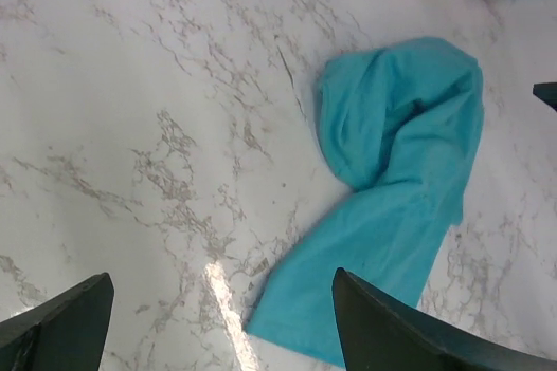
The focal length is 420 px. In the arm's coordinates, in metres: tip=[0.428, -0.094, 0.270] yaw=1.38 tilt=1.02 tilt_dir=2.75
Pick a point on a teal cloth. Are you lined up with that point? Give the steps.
Teal cloth: pixel (400, 113)
Where the gripper would land if lowered straight down: (138, 276)
Offset right in the picture ≈ 0.291 m
Offset up in the picture ≈ 0.184 m
Picture right, in the arm's axes = (cos(yaw), sin(yaw)) = (cos(1.38), sin(1.38)) = (0.190, 0.982)
Picture up, in the arm's axes = (-sin(yaw), cos(yaw)) = (-0.982, 0.190)
Move = offset right × picture right + offset up × picture up = 0.291 × (0.190, 0.982) + 0.184 × (-0.982, 0.190) = (-0.125, 0.321) m
Target = tip + move = (0.428, -0.094) + (-0.125, 0.321) = (0.303, 0.227) m
Length of the move = √((-0.125)² + 0.321²) = 0.344 m
Lined up (within 0.02 m)? 0.344 ≥ 0.02, so no
